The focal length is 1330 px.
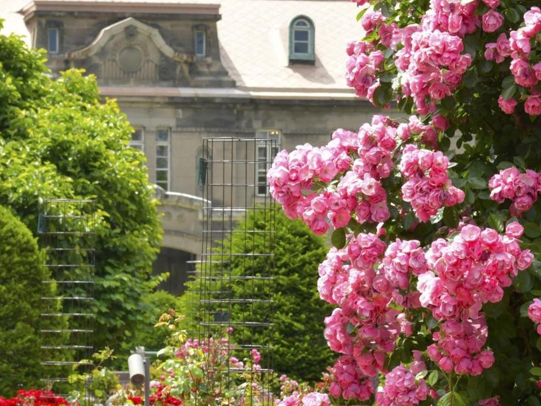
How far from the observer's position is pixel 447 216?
4.86m

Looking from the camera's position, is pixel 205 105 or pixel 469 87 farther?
pixel 205 105

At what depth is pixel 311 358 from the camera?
21.5 metres

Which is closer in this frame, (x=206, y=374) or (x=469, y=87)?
(x=469, y=87)

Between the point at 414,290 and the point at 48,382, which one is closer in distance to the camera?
the point at 414,290

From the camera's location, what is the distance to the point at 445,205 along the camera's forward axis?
4841mm

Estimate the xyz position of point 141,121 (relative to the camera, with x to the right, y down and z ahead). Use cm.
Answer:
(-412, -261, 4262)

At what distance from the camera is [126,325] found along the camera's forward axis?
77.8 ft

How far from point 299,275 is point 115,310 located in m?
3.49

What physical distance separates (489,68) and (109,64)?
124 feet

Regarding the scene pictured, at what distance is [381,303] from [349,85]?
1.06 metres

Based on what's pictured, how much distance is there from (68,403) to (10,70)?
1419cm

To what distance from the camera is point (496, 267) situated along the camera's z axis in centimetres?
446

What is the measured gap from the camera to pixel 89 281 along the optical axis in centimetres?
1648

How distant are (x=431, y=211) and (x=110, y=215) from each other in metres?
19.5

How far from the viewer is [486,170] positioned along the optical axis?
501 cm

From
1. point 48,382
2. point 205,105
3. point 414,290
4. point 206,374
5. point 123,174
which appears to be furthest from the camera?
point 205,105

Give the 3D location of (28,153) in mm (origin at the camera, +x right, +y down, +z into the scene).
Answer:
(-4135, -839, 22735)

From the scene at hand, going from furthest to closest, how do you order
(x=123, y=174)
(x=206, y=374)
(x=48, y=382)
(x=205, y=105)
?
1. (x=205, y=105)
2. (x=123, y=174)
3. (x=48, y=382)
4. (x=206, y=374)

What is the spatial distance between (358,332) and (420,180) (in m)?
0.74

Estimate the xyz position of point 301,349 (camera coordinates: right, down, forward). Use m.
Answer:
(0.51, 2.37, 21.57)

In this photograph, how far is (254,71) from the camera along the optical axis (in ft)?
145

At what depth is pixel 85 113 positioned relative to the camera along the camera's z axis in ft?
84.3
